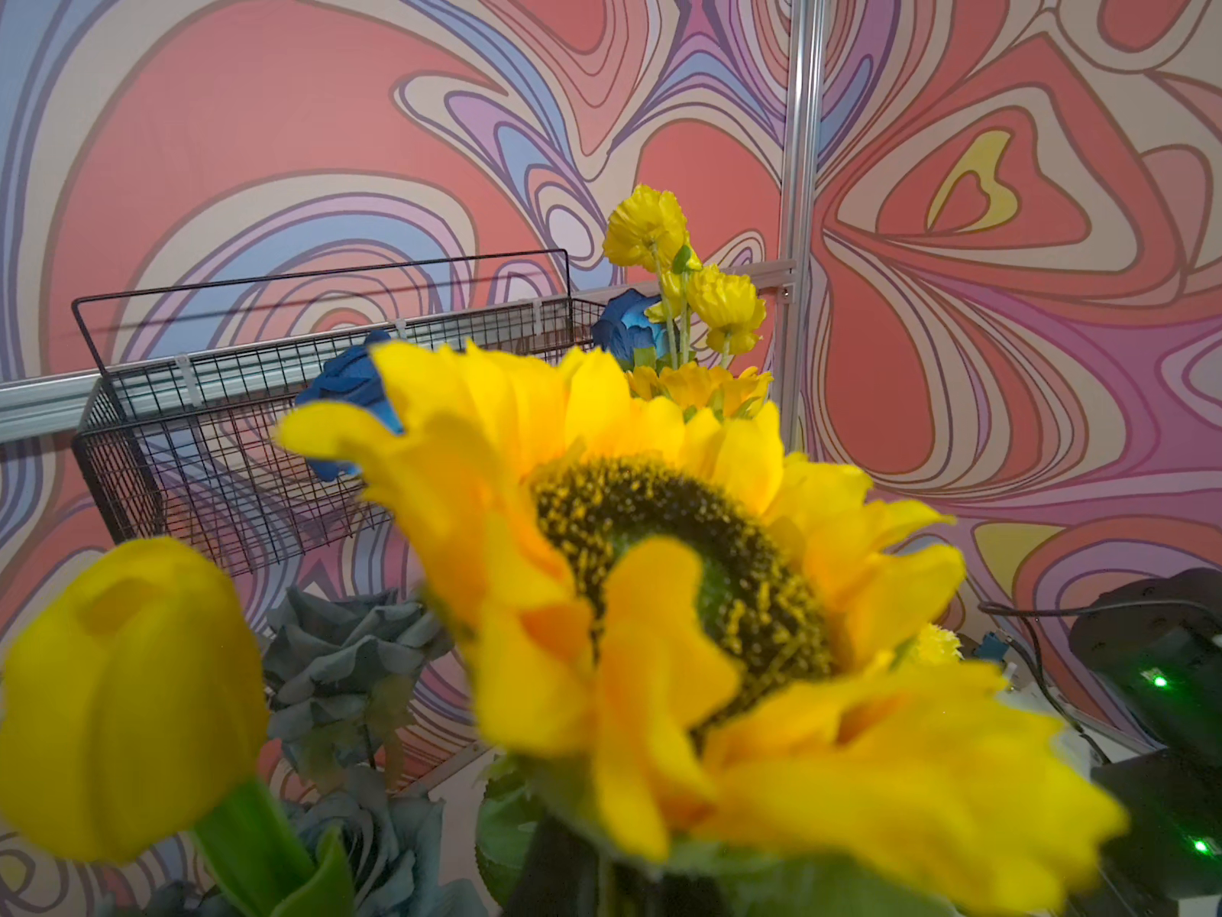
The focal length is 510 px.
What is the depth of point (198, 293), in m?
0.387
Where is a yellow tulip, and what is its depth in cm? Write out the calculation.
Pixel: (124, 698)
Edges: (49, 607), (204, 816)
Apparent size = sqrt((204 - 49)^2 + (816 - 607)^2) = 260 px
Actual size: about 4.1 cm
Distance = focal length * actual size / apparent size = 510 * 4.1 / 260 = 8.0 cm
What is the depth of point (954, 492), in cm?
68.7
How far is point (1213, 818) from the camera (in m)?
0.251
